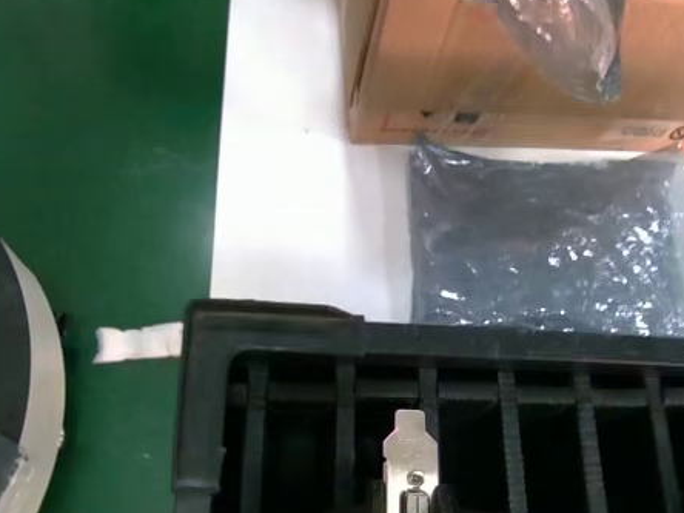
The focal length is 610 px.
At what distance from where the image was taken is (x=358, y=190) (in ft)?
1.513

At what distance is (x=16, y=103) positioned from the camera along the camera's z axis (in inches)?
46.87

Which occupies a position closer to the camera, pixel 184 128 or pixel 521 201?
pixel 521 201

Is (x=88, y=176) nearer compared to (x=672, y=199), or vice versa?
(x=672, y=199)

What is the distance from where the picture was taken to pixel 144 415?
0.958 metres

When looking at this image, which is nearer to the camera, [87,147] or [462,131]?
[462,131]

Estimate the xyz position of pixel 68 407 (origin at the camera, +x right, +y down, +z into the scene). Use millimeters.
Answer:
(-422, 235, 948)

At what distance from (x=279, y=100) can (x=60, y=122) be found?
0.861 m

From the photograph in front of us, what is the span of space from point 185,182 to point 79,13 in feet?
1.530

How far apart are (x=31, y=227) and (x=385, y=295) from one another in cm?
87.7

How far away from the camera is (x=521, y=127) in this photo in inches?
18.27

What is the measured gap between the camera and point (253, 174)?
45.4cm

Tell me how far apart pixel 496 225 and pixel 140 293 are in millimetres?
784

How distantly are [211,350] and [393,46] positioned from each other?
0.238 metres

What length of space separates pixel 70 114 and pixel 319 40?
84.9 centimetres

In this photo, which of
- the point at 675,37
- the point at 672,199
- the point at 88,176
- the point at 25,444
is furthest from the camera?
the point at 88,176

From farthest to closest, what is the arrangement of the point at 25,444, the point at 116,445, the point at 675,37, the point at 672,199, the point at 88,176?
the point at 88,176 > the point at 116,445 > the point at 25,444 > the point at 672,199 > the point at 675,37

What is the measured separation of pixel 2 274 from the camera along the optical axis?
0.793 metres

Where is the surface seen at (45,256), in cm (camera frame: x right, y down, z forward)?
(-50.9, 0.1, 106.6)

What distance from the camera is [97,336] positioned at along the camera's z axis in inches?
39.75

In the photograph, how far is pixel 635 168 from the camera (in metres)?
0.457

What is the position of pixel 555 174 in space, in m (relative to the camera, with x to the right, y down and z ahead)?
(0.164, -0.063, 0.457)

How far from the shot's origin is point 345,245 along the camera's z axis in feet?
1.447
